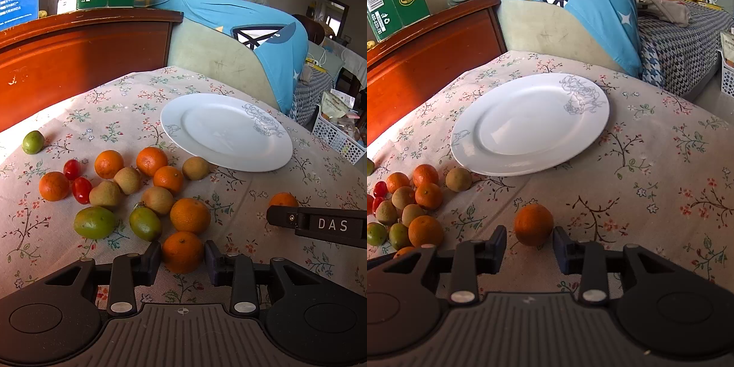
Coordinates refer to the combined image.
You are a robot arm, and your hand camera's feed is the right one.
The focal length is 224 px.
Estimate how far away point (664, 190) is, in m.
0.173
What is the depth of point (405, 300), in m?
0.049
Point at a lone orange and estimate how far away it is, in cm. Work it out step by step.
Pixel: (533, 224)
Endpoints: (525, 245), (540, 204)
Size in pixels = sqrt((540 - 525)^2 + (245 - 204)^2) = 44 px
Real size: about 3.0 cm
Distance from the camera = focal length * real size / size in pixels = 224 * 3.0 / 44 = 15.3 cm
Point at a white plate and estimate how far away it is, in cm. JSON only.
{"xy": [531, 124], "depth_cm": 27.0}
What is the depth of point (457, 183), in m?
0.222
